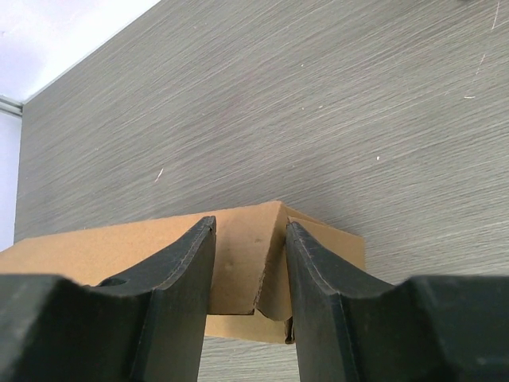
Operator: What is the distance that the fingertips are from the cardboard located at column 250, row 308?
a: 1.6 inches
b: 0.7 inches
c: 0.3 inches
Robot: a: 1.6 inches
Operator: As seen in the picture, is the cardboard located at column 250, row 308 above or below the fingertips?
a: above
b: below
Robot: b: below
